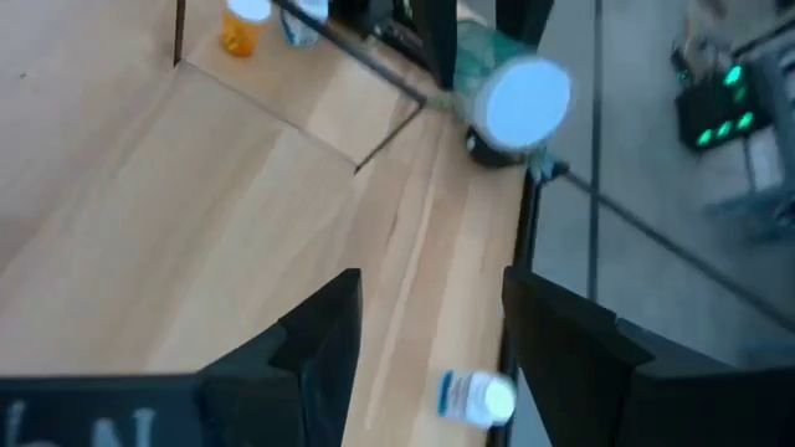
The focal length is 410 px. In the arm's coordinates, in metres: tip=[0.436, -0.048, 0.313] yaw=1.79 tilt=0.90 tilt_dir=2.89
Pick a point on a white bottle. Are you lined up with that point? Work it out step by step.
White bottle: pixel (478, 397)
Going straight down, the gripper lands at: (232, 364)
Gap right in the image ≈ 0.223 m
Gap up in the image ≈ -0.026 m
Image right, in the arm's axes = (cos(yaw), sin(yaw)) = (cos(1.79), sin(1.79)) = (-0.217, 0.976)
Image up, in the arm's axes = (-sin(yaw), cos(yaw)) = (-0.976, -0.217)
Move = gap right × image right + gap up × image up = 0.223 × (-0.217, 0.976) + (-0.026) × (-0.976, -0.217) = (-0.023, 0.223) m
Target = tip + move = (0.436, -0.048) + (-0.023, 0.223) = (0.413, 0.175) m
Length of the move = √((-0.023)² + 0.223²) = 0.224 m
Lined up (within 0.02 m)? 0.224 ≥ 0.02, so no
